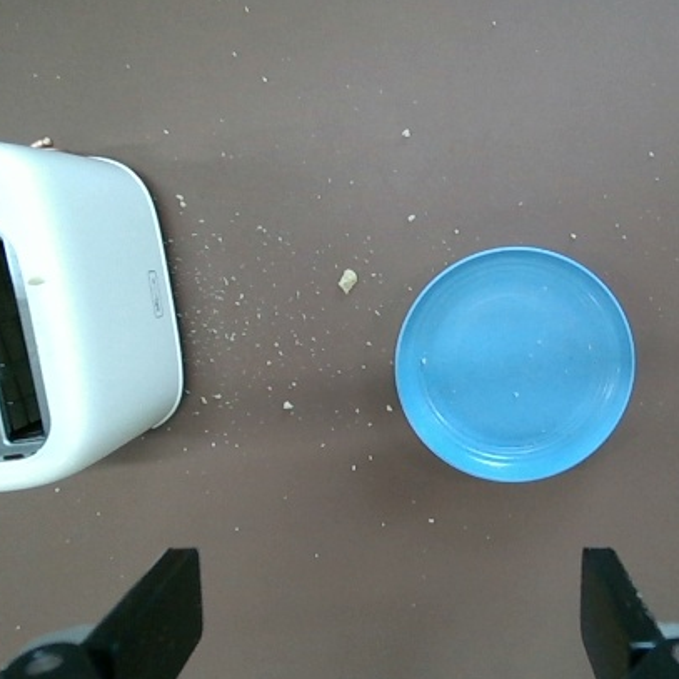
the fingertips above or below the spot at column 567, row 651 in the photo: above
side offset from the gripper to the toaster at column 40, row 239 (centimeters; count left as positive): 22.9
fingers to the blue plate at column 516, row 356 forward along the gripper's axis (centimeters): 38.6
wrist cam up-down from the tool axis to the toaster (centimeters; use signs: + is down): -9.0
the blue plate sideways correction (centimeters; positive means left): -7.9
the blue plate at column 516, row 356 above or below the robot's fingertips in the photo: above
